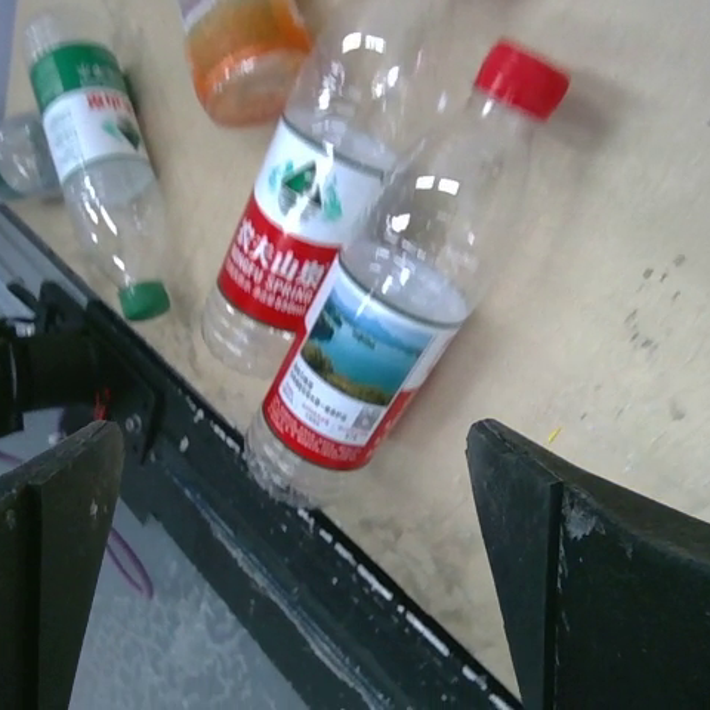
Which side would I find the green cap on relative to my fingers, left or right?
left
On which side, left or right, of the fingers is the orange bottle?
left
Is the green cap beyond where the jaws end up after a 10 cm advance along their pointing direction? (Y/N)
Y.
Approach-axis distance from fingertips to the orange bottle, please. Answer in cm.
22.6
